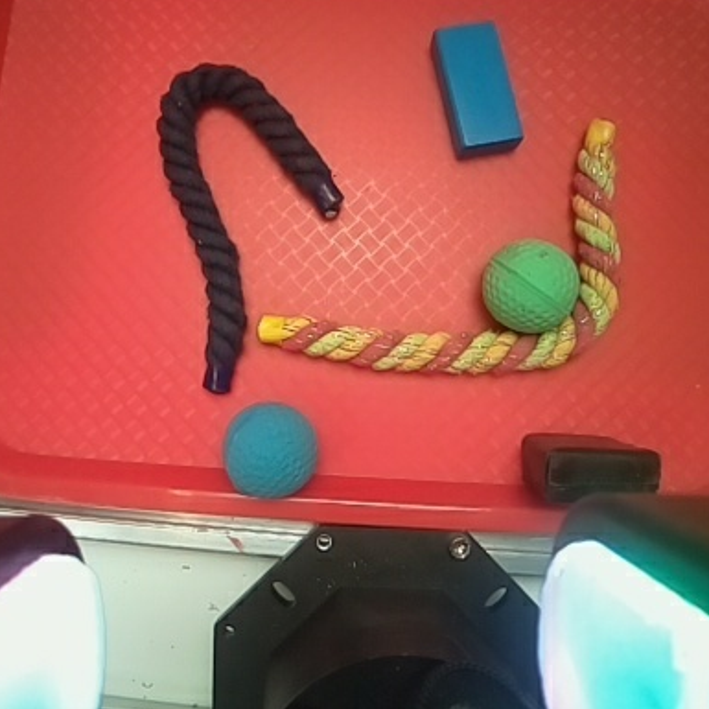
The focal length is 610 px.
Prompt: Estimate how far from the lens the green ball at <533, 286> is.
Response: 25.2 centimeters

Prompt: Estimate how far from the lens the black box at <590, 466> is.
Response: 24.0 centimeters

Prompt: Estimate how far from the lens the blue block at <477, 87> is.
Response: 28.5 centimeters

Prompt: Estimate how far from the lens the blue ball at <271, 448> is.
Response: 25.5 centimeters

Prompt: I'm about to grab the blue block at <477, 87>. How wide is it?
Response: 3.2 centimeters

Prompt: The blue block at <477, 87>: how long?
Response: 6.5 centimeters

